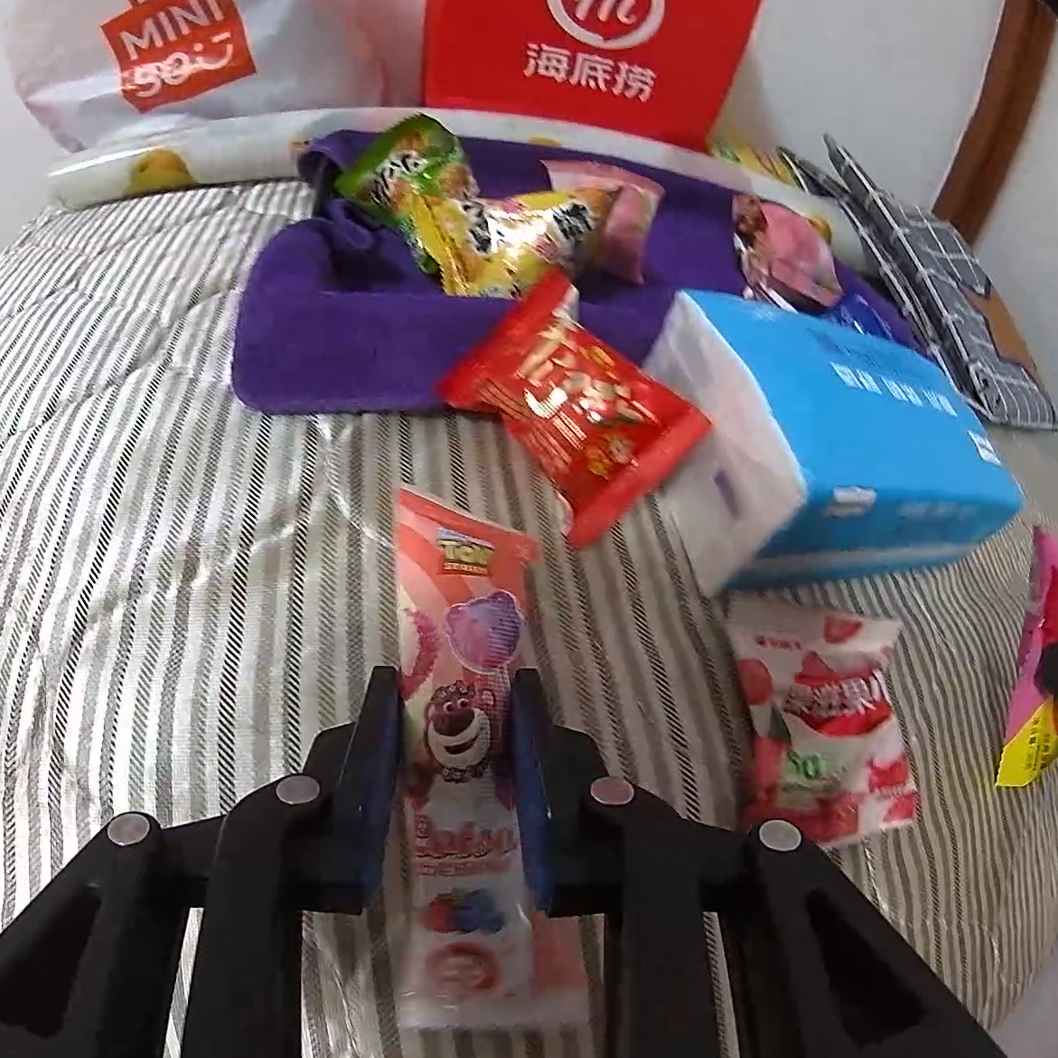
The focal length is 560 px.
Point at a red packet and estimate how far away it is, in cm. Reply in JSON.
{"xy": [606, 432], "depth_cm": 15.2}
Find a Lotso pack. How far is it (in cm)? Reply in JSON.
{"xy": [486, 962], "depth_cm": 9.2}
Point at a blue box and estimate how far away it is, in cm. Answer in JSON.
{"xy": [842, 456], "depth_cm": 11.8}
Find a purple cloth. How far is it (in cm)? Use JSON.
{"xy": [345, 326], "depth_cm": 16.0}
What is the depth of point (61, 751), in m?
0.109
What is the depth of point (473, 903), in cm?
9.6
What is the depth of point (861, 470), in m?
0.117
